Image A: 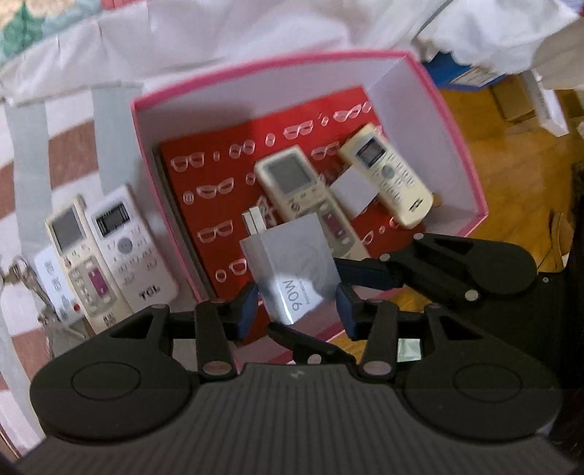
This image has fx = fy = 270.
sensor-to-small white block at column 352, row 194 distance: 269 millimeters.
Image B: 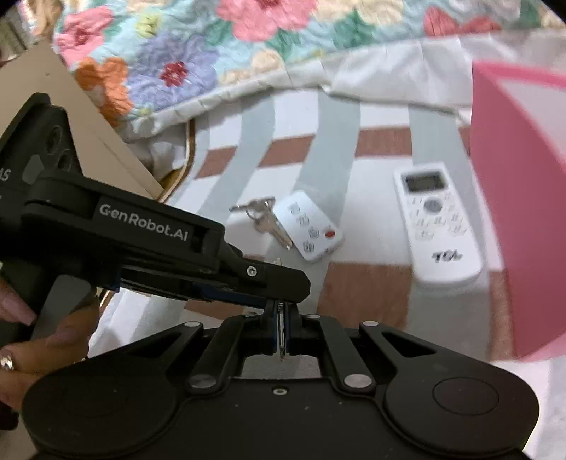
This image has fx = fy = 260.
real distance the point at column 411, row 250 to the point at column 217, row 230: 146 millimeters.
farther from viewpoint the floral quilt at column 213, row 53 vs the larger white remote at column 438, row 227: The floral quilt.
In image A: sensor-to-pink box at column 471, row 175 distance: 249 millimeters.
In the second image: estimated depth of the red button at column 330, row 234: 228 millimeters.
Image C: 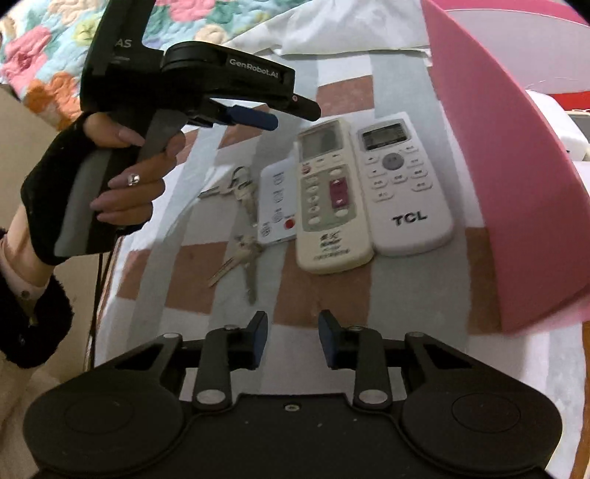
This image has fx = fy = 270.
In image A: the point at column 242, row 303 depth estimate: 115 millimeters.
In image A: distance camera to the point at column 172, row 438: 37 millimeters.
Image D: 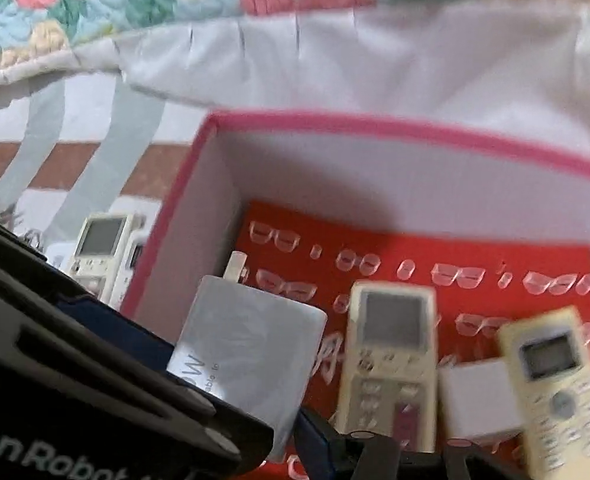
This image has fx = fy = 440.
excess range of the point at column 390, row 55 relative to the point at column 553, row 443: 114 millimeters.
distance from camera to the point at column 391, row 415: 200 millimeters.
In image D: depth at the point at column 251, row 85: 358 millimeters.
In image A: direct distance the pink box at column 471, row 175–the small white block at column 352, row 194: 137 millimeters.
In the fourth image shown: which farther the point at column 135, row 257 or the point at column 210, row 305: The point at column 135, row 257.
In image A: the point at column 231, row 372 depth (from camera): 59 millimeters.
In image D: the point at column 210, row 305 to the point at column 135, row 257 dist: 201 millimeters.
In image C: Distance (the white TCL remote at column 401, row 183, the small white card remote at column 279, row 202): 104 millimeters.
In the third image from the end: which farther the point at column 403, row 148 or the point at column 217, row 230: The point at column 403, row 148.
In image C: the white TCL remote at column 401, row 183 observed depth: 169 millimeters.
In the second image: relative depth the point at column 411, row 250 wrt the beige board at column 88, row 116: -122 millimeters.
